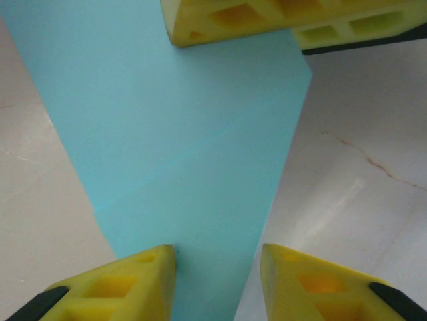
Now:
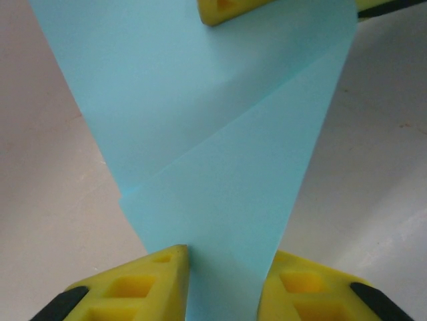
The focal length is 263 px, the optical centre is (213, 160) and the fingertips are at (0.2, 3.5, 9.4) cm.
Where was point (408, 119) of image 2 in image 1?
[327, 127]
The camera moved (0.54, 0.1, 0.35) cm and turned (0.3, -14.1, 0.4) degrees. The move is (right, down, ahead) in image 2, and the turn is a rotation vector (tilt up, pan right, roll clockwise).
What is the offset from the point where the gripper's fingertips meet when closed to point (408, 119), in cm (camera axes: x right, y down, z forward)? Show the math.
Match in image 1: (327, 127)
Lens distortion: small
Without the rotation = (327, 127) rotated by (-0.3, 14.1, -0.4) degrees = (415, 122)
Shift in x = 415 - 408 = 7 px, too small to triangulate
Depth by eye ≈ 9.8 cm
Right of the camera = (x - centre x) * depth / focal length = (408 - 213) * 9.8 / 263 = 7.3 cm
Down from the camera = (y - centre y) * depth / focal length = (119 - 160) * 9.8 / 263 = -1.5 cm
From the fingertips = (right, down, depth) - fingertips = (7.3, -1.5, 9.8) - (0.2, 3.5, 9.4) = (7.1, -5.0, 0.4) cm
If I closed now, would that point be between the fingertips? no
